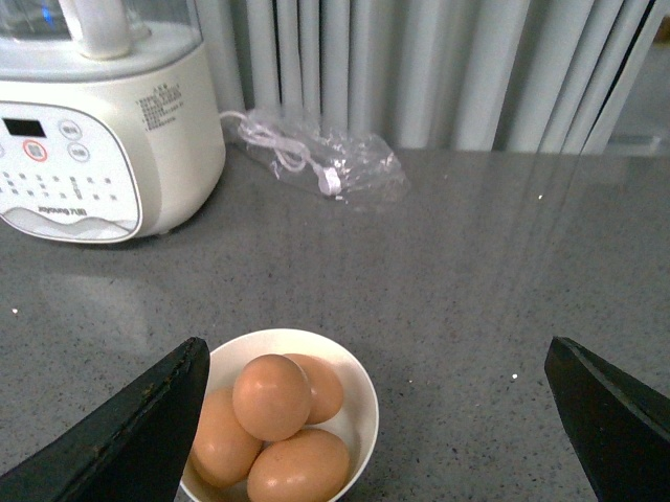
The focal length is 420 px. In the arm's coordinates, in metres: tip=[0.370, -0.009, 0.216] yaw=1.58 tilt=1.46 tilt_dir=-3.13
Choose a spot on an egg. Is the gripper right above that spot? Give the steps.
Egg: pixel (272, 396)
Going straight down, the gripper lands: below the image
Gap right in the image ≈ -0.040 m
Gap up in the image ≈ 0.057 m
Image right, in the arm's axes = (cos(yaw), sin(yaw)) = (cos(1.58), sin(1.58)) = (-0.009, 1.000)
Image up, in the arm's axes = (-sin(yaw), cos(yaw)) = (-1.000, -0.009)
Move = gap right × image right + gap up × image up = -0.040 × (-0.009, 1.000) + 0.057 × (-1.000, -0.009) = (-0.057, -0.041) m
New position = tip + move = (0.370, -0.009) + (-0.057, -0.041) = (0.313, -0.050) m
Distance to move = √((-0.057)² + (-0.041)²) = 0.070 m
Lined up (within 0.02 m)? 0.070 ≥ 0.02, so no
